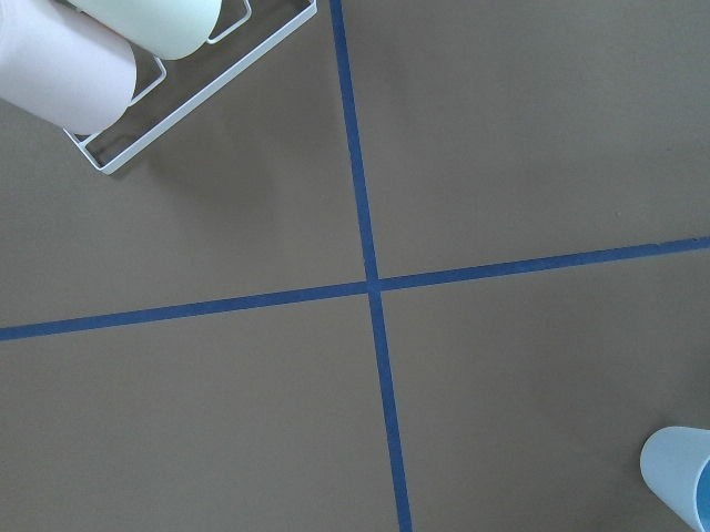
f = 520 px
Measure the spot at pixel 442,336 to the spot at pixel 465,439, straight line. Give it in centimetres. 8.3 cm
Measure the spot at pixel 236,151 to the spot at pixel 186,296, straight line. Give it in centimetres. 12.6 cm
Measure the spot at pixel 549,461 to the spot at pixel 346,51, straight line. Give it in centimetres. 37.3 cm
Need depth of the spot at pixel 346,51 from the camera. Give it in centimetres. It's about 43.2 cm away.
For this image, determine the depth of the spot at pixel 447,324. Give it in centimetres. It's roughly 41.6 cm from the lens.
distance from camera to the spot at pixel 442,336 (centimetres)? Somewhere near 41.5 cm.
